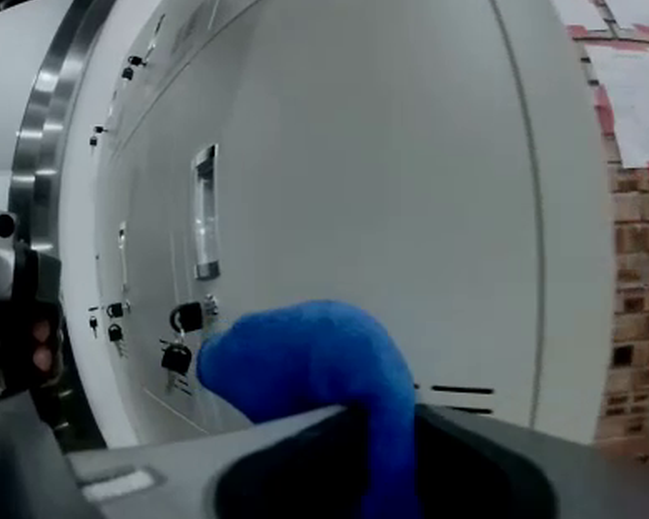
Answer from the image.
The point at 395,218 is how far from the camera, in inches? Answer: approx. 4.9in
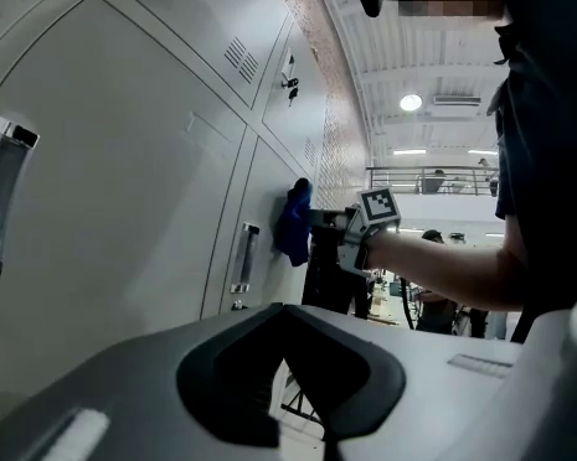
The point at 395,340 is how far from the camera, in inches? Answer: approx. 2.7in
